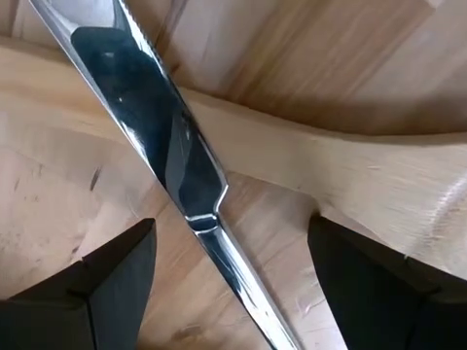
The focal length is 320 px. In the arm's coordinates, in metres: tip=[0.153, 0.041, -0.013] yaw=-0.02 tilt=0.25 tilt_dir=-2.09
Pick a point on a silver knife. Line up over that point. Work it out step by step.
Silver knife: at (95, 29)
Spot straight below the gripper: (240, 230)
Gap right in the image ≈ -0.037 m
Gap up in the image ≈ 0.064 m
Image right, in the arm's axes = (cos(yaw), sin(yaw)) = (cos(-0.02), sin(-0.02)) = (1.000, -0.020)
Image up, in the arm's axes = (-sin(yaw), cos(yaw)) = (0.020, 1.000)
Move = gap right · image right + gap up · image up = -0.037 · (1.000, -0.020) + 0.064 · (0.020, 1.000) = (-0.036, 0.065) m
New position = tip + move = (0.153, 0.041) + (-0.036, 0.065) = (0.117, 0.106) m
Length of the move = √((-0.036)² + 0.065²) = 0.074 m
Already lined up (within 0.02 m)? 0.074 ≥ 0.02, so no
